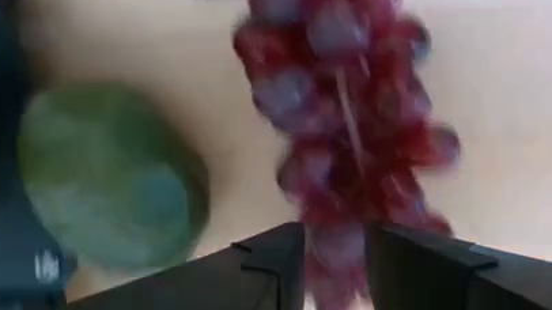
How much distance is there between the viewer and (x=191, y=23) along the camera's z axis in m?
0.15

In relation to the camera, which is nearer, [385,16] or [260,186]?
[385,16]

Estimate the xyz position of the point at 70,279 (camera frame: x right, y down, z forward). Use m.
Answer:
(-0.079, 0.048, 0.169)

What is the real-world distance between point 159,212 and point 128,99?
0.04m

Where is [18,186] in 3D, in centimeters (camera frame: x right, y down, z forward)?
(-8.9, 1.1, 15.3)

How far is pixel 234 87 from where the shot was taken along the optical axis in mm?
157

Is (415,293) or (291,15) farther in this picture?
(291,15)

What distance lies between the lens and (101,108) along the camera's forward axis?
135 millimetres

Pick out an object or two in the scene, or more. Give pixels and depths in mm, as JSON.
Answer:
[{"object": "round green fruit", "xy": [108, 177], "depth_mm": 132}, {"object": "purple grapes", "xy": [332, 82], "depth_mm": 114}]

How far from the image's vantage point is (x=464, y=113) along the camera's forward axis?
0.15 m

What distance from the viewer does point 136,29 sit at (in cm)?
15.4

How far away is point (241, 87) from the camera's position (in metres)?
0.16

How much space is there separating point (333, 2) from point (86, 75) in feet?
0.32

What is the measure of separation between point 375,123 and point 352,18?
0.090 ft

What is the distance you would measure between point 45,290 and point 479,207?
16.7 centimetres

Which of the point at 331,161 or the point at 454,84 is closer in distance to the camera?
the point at 331,161

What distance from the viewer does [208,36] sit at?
0.15 m

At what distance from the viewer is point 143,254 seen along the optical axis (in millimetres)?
141
